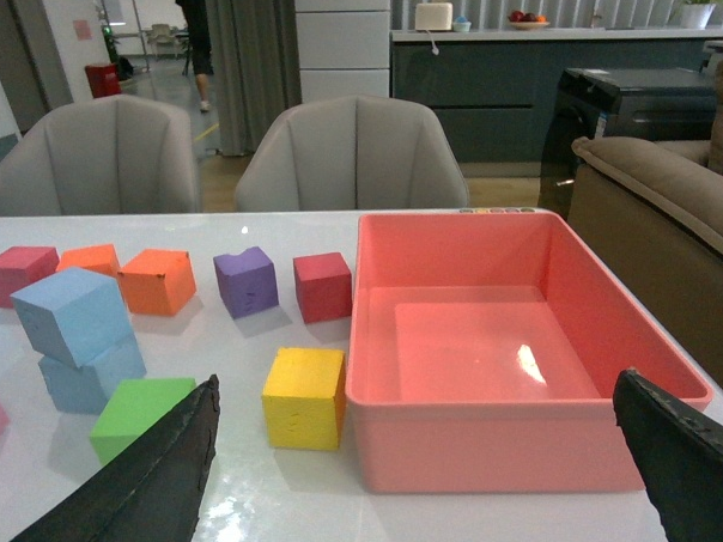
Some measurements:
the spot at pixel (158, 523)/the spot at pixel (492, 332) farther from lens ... spot at pixel (492, 332)
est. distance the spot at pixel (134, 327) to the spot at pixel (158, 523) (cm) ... 55.4
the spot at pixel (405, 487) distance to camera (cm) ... 35.8
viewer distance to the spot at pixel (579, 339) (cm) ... 50.2
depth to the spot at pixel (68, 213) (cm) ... 109.1
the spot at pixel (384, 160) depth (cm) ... 104.4
